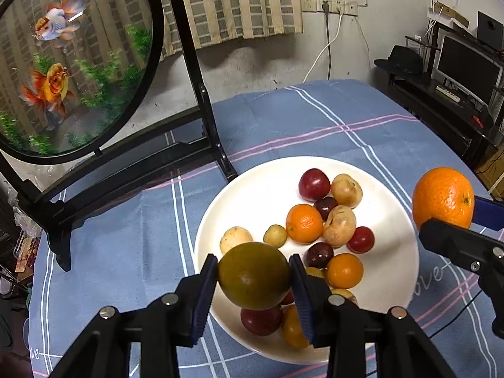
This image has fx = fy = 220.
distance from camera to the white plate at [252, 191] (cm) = 28.5
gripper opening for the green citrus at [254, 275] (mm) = 37
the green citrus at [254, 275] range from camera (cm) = 9.9
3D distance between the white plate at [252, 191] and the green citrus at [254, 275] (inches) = 7.6
